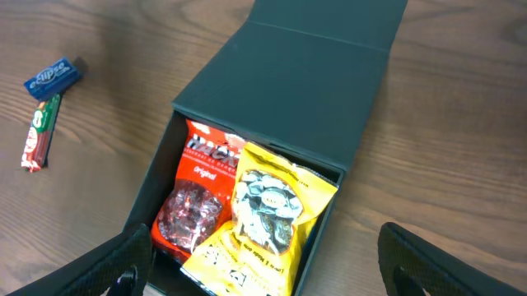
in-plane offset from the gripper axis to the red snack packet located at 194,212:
7.5 centimeters to the left, 12.0 centimeters down
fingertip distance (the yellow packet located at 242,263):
18.2 centimeters
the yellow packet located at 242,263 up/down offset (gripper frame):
13.9 centimeters down
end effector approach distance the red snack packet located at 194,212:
16.9 centimeters
